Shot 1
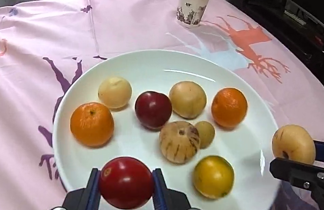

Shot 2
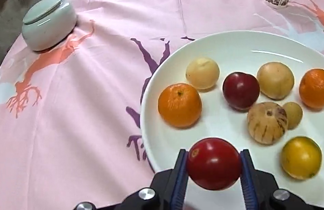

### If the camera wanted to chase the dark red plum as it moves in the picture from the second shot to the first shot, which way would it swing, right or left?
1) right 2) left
2) left

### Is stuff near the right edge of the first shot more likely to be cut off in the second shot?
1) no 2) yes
2) yes

